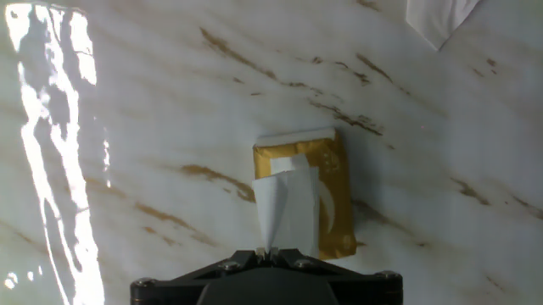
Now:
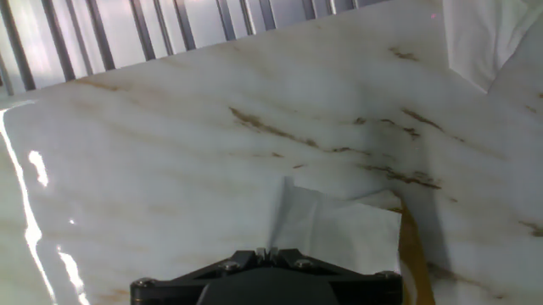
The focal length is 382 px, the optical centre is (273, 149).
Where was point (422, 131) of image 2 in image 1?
[372, 78]
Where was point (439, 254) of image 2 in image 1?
[371, 195]
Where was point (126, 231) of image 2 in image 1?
[98, 127]
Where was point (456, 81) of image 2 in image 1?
[411, 36]
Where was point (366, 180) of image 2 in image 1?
[315, 117]
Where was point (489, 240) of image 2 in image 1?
[420, 189]
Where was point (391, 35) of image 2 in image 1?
out of view
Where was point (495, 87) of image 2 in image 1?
[447, 47]
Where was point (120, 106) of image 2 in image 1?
[105, 13]
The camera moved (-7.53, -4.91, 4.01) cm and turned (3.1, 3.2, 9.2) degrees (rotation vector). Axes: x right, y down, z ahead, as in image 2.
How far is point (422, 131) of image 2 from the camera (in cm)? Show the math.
In image 1: (372, 78)
Lens distortion: small
With the camera's turn undone = (372, 78) rotated by (-3.1, -3.2, -9.2) degrees = (338, 87)
Disparity in x = 338 - 422 = -84 px
Pixels from centre = 338 - 273 = 65 px
Depth = (focal length * move right - pixels from centre * move ahead) / disparity = (382 * (-7.53) - 65 * 4.01) / (-84) = (-2876.46 - 260.65) / (-84) = -3137.11 / (-84) = 37.3 cm
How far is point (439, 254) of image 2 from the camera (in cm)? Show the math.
In image 1: (371, 195)
Lens distortion: small
With the camera's turn undone = (371, 195) rotated by (-3.1, -3.2, -9.2) degrees = (357, 201)
Disparity in x = 357 - 439 = -82 px
Pixels from centre = 357 - 273 = 84 px
Depth = (focal length * move right - pixels from centre * move ahead) / disparity = (382 * (-7.53) - 84 * 4.01) / (-82) = (-2876.46 - 336.84) / (-82) = -3213.3 / (-82) = 39.2 cm
